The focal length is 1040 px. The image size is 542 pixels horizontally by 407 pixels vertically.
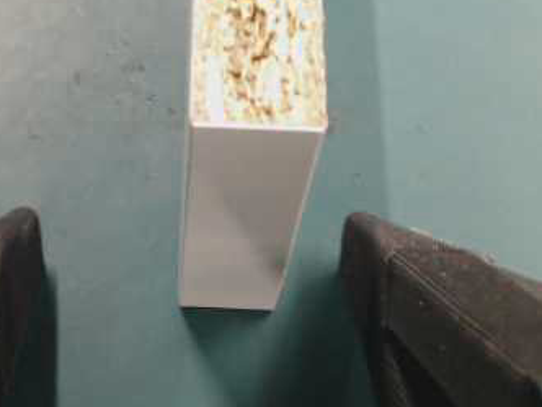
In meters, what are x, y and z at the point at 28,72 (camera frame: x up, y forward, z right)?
(0.022, 0.173, -0.041)

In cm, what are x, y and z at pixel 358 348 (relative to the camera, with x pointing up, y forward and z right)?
(-2.2, 15.7, 1.3)

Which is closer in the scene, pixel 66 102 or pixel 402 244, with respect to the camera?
pixel 402 244

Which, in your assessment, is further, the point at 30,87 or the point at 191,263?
the point at 30,87

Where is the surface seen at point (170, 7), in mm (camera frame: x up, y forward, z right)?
(35, 183, -18)

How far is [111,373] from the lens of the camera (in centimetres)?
15.1

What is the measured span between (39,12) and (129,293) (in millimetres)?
56

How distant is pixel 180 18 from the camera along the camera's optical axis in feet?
0.60

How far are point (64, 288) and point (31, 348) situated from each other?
0.01 meters

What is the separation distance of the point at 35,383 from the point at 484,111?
0.285 ft

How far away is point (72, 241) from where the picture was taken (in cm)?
16.0

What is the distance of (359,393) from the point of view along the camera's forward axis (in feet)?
0.50

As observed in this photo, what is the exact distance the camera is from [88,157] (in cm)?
16.7

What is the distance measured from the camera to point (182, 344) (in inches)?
6.06

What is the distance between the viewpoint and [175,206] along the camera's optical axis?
165 millimetres

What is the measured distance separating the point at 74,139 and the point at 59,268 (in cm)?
2.3

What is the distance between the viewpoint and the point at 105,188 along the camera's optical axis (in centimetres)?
16.5

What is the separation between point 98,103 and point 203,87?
0.207 feet

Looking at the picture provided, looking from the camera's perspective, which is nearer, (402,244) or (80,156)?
(402,244)

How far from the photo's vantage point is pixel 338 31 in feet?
0.60
